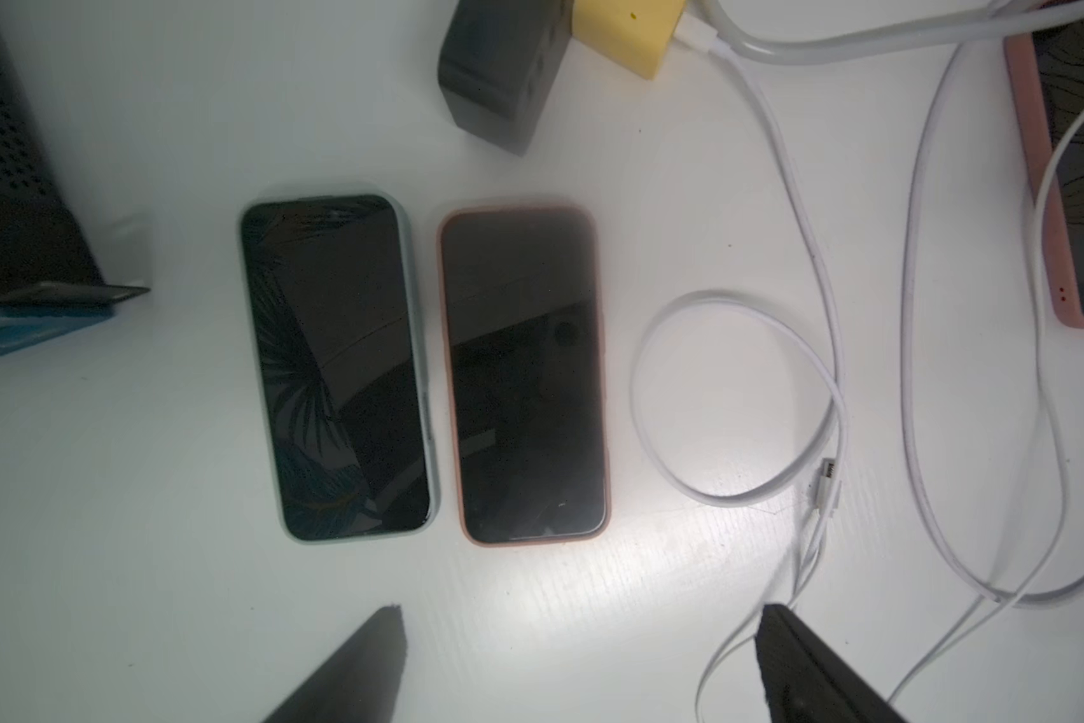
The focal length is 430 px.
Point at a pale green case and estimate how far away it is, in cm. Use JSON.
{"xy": [336, 367], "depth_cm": 19.5}
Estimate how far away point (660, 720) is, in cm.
22.9
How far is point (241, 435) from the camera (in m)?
0.20
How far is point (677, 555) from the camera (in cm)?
22.2
